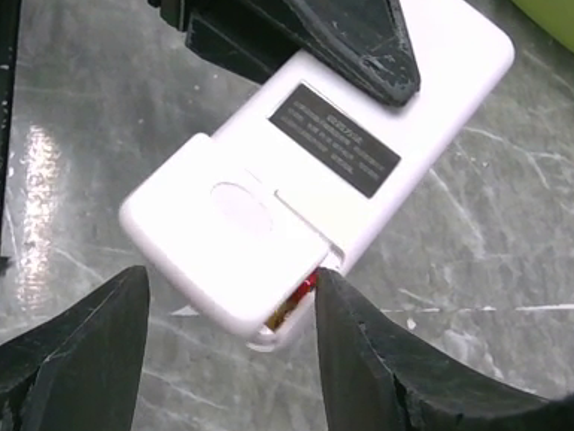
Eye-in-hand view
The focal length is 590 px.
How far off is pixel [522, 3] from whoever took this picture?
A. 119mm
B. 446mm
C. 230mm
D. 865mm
B
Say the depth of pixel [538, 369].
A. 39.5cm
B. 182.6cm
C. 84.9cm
A
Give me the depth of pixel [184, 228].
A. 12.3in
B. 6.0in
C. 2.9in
B
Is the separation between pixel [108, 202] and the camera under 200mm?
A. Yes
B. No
B
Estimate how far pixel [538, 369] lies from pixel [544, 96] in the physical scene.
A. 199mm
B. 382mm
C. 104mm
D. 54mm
A
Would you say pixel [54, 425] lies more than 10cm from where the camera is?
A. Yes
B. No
B
